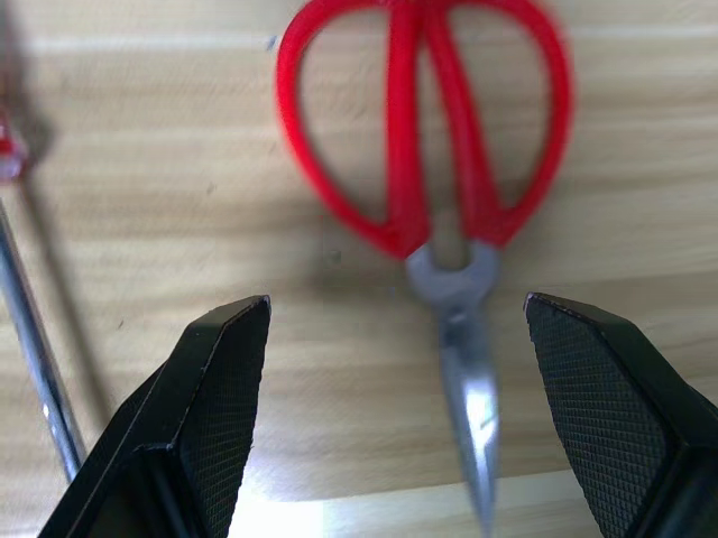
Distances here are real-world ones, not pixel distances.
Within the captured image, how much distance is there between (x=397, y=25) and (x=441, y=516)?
15.2cm

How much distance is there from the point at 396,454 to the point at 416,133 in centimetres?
10.0

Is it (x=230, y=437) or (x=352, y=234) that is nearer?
(x=230, y=437)

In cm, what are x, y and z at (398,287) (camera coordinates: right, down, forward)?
(1.2, 0.6, 14.0)

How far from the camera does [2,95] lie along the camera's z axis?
134 mm

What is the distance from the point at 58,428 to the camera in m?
0.130

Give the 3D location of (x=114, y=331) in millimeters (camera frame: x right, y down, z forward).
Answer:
(-75, 20, 134)

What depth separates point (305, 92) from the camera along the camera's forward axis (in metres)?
0.142

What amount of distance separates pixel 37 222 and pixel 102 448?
105 millimetres

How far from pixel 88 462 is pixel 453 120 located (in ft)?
0.404

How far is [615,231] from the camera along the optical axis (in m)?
0.146

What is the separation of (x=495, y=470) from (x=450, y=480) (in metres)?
0.014

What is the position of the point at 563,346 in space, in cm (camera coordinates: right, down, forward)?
(4.0, 1.6, 8.6)

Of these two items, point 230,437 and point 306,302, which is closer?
point 230,437

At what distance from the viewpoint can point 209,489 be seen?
0.066m

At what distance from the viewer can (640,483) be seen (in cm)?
6.4

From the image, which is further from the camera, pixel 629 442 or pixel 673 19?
pixel 673 19

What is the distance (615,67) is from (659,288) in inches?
3.03

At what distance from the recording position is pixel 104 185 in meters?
0.136

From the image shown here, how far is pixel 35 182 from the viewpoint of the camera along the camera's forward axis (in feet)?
0.440

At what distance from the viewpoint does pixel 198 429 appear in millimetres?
64
